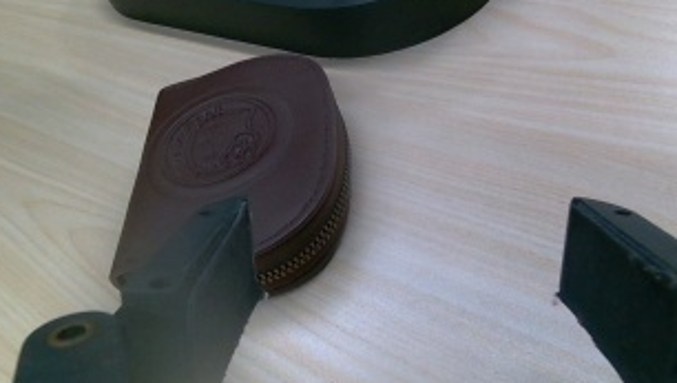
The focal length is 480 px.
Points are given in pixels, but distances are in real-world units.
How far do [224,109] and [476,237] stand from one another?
114 millimetres

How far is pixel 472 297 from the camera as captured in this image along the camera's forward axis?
6.13 inches

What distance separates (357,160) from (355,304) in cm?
6.4

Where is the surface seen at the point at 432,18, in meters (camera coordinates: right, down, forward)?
(0.045, -0.082, 0.227)

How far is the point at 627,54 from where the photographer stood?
0.645 ft

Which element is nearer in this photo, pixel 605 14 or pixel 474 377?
pixel 474 377

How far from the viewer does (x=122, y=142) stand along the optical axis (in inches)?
9.96

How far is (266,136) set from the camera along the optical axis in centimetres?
18.7

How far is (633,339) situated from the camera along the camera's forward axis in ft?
0.25

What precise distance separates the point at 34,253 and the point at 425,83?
0.19m

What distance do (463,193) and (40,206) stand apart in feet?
0.66

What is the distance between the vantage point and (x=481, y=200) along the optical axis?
0.18 m

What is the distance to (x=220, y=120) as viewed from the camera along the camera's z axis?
7.89 inches

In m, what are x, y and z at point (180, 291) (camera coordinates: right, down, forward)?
(-0.022, 0.014, 0.067)

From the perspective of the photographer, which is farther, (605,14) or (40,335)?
(605,14)

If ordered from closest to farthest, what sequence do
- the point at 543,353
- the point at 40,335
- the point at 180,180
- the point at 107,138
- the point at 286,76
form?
the point at 40,335 → the point at 543,353 → the point at 180,180 → the point at 286,76 → the point at 107,138

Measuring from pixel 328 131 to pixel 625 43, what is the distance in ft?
0.44

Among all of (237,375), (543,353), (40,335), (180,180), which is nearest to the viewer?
(40,335)

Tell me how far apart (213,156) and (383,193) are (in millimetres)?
67

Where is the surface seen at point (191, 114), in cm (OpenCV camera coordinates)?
(-6.2, -3.3, 20.9)

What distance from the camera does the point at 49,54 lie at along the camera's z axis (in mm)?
330

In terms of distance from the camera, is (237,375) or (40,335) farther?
(237,375)

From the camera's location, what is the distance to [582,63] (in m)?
0.20
